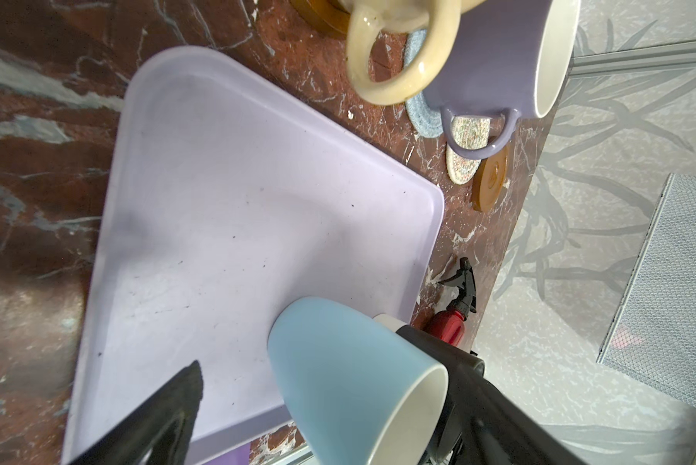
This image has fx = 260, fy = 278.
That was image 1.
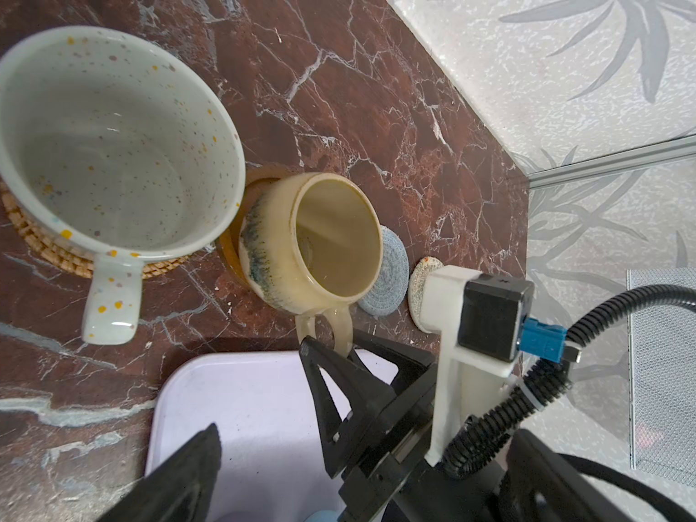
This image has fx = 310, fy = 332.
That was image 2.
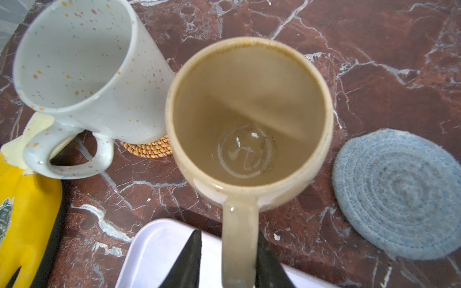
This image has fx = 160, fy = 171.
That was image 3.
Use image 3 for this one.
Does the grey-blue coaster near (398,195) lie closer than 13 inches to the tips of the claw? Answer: yes
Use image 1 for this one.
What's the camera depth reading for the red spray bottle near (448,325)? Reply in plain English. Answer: Close to 15.4 inches.
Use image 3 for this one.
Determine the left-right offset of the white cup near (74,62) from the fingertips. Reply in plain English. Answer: Estimate: 5.0 inches left.
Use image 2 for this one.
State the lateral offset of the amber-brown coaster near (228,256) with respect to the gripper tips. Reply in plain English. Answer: Best guess: 4.2 inches left.
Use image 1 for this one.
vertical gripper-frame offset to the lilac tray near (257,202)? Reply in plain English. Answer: Should be 1.2 inches up.
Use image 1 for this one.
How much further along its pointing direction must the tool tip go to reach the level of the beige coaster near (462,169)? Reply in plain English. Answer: Roughly 10.6 inches ahead of the tips.
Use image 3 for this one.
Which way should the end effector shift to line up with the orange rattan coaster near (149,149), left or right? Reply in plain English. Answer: Going by the photo, left.
